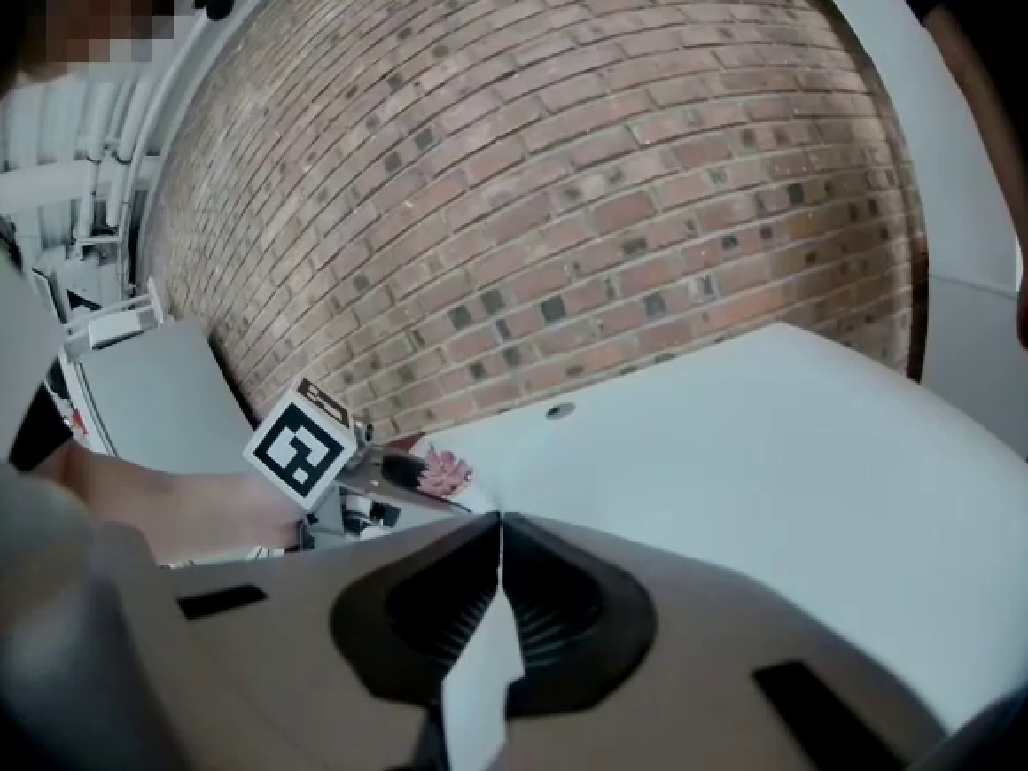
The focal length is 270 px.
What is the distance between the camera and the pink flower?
23.9 centimetres
